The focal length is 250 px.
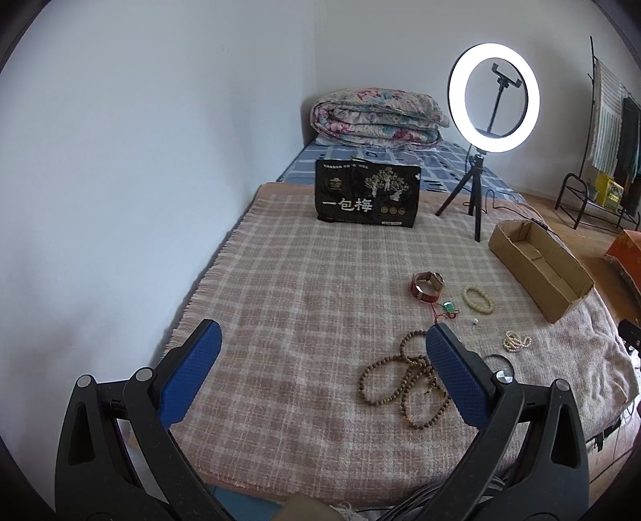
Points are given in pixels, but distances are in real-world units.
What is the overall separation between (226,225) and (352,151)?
2.723 feet

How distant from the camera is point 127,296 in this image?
10.25 inches

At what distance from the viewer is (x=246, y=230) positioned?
0.554 meters

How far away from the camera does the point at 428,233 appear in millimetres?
531

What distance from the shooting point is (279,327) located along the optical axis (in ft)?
1.150

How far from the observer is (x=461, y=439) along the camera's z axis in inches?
7.75

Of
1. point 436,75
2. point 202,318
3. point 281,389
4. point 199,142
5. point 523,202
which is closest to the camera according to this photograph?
point 281,389

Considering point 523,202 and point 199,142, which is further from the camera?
point 523,202

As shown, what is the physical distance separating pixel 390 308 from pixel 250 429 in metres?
0.268

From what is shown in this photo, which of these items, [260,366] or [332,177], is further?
[332,177]

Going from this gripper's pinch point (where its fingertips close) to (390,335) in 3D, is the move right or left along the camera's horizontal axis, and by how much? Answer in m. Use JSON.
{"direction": "right", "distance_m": 0.100}

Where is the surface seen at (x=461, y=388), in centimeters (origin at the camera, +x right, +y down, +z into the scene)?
(5.2, 5.0, 7.0)

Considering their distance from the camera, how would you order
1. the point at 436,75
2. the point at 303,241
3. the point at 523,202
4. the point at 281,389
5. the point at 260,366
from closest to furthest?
the point at 281,389 → the point at 260,366 → the point at 303,241 → the point at 523,202 → the point at 436,75

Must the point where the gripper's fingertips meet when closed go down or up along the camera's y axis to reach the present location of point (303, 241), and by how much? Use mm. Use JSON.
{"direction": "up", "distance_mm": 60}

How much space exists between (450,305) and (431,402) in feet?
0.559

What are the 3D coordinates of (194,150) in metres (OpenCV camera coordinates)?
(-0.234, -0.190, 0.387)

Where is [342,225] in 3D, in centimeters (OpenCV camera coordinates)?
(5.0, -6.4, 56.6)

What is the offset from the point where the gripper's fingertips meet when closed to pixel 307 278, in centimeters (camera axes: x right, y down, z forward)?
(-2.4, 1.0, 29.7)

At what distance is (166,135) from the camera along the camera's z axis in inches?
11.93

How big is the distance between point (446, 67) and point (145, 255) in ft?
6.306

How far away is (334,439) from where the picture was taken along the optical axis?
22.2 cm

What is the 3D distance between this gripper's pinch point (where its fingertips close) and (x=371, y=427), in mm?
205

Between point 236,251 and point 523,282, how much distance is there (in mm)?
598

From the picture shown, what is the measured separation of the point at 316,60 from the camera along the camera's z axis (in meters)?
1.302

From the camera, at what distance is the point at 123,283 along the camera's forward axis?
254mm

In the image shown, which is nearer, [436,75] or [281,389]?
[281,389]

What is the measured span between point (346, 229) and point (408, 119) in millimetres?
931
